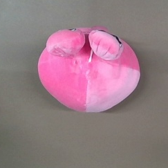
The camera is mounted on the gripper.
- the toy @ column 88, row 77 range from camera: 0.434 metres
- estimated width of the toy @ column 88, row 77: 0.187 metres
